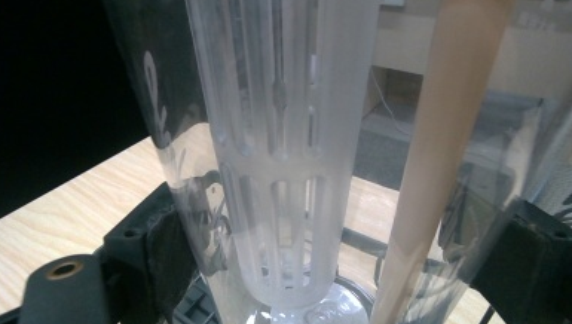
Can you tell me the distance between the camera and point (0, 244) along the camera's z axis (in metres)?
0.325

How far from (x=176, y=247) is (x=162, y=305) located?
1.3cm

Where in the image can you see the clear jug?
(291, 138)

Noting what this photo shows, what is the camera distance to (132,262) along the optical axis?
6.5cm

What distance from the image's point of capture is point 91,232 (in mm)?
328

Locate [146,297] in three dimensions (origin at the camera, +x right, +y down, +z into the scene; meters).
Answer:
(-0.029, 0.028, 0.067)

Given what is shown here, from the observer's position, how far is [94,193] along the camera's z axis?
0.376 meters

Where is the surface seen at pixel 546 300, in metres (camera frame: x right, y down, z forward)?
(0.054, 0.029, 0.065)

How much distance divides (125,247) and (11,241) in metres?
0.365

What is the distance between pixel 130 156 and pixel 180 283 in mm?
397

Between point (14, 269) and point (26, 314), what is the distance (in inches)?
13.15

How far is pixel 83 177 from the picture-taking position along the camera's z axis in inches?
15.91

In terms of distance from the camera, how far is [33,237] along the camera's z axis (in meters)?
0.330

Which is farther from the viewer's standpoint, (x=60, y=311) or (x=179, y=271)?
(x=179, y=271)

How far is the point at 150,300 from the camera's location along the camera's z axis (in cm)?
6.7

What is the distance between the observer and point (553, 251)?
62mm
